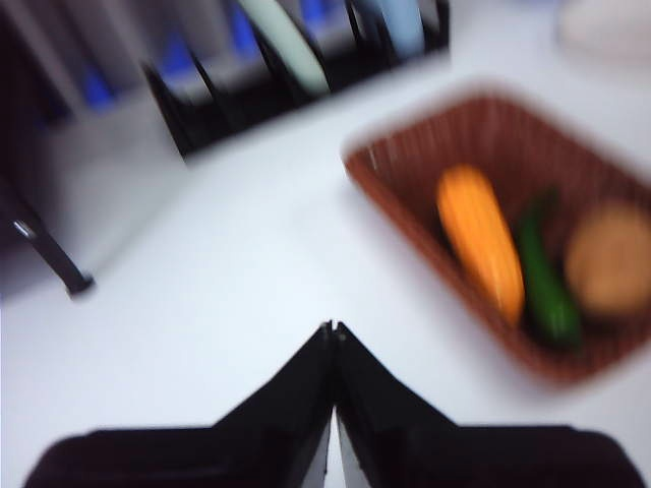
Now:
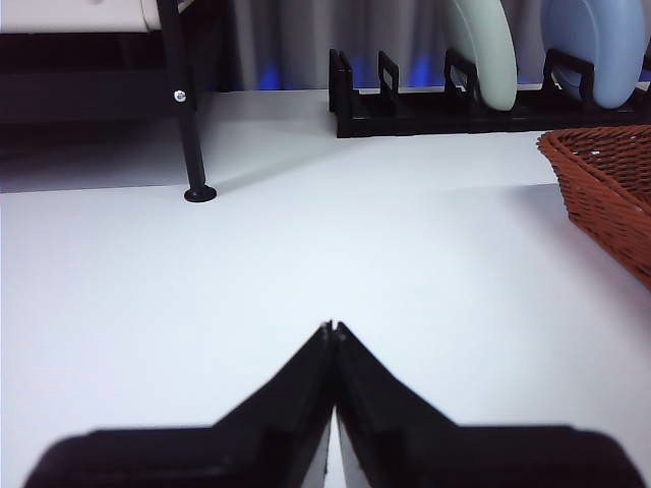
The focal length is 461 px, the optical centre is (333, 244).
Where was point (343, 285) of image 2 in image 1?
[227, 343]
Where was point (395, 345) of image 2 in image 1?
hidden
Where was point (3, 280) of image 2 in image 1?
out of view
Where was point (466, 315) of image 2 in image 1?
hidden
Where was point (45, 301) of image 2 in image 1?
out of view
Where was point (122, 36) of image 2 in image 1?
out of view
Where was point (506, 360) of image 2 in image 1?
hidden
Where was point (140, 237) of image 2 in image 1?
[48, 353]
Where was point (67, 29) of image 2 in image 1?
out of view
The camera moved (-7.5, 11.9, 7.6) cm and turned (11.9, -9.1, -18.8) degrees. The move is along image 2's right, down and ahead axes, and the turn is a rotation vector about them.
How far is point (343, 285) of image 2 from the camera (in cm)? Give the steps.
In image 1: (227, 343)
Lens distortion: small
Corrected for the turn = (227, 343) rotated by (-11.9, 9.1, 18.8) degrees = (254, 413)
Parallax in y = 413 - 285 = 128 px
Pixels from centre = 413 - 244 = 169 px
Depth = (focal length · move down - pixels from centre · move ahead) / parallax = (461 · 11.9 - 169 · 7.6) / 128 = (5485.9 - 1284.4) / 128 = 4201.5 / 128 = 32.8 cm
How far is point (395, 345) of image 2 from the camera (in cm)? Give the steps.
In image 1: hidden, so can't triangulate
Estimated depth ≈ 27.7 cm
